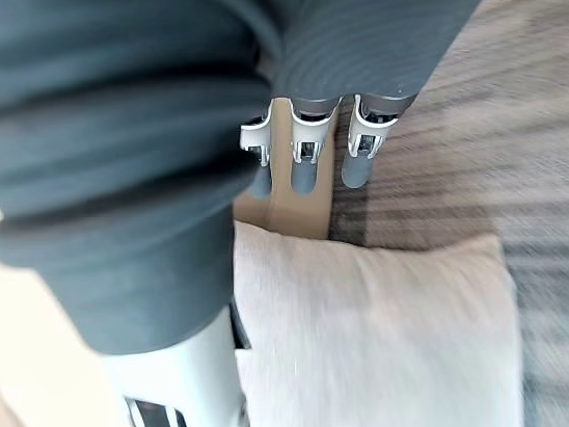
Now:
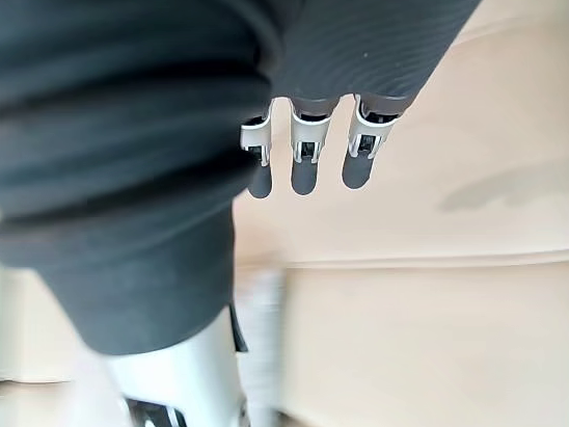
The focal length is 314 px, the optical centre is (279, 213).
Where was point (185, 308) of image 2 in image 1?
on the gripper
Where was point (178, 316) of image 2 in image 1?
on the gripper
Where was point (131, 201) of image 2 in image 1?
on the gripper
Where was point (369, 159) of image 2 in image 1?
on the gripper
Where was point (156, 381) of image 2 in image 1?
on the gripper
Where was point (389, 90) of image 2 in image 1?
on the gripper
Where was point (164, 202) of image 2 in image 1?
on the gripper
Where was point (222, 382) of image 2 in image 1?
on the gripper
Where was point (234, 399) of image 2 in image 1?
on the gripper
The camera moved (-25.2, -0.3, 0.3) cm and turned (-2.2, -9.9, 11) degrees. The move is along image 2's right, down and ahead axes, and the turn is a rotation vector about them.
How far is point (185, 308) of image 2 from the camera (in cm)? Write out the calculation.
Same point in image 1: it moves with the camera, so can't triangulate
Estimated depth ≈ 7.4 cm
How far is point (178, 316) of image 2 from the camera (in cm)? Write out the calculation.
Same point in image 1: it moves with the camera, so can't triangulate
Estimated depth ≈ 7.4 cm
